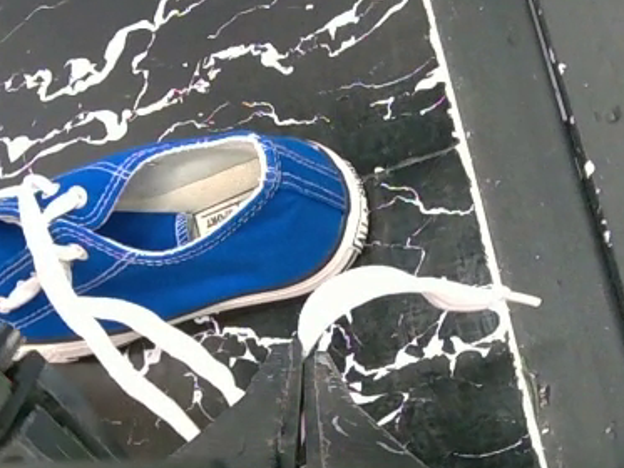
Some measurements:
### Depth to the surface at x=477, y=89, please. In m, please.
Estimated at 0.284 m.

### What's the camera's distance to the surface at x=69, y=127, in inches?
15.0 in, roughly.

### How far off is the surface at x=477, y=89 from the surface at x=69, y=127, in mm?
~233 mm

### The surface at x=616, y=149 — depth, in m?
Maybe 0.246 m.

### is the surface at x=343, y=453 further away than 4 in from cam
No

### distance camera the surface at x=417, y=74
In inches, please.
Estimated at 11.5 in.

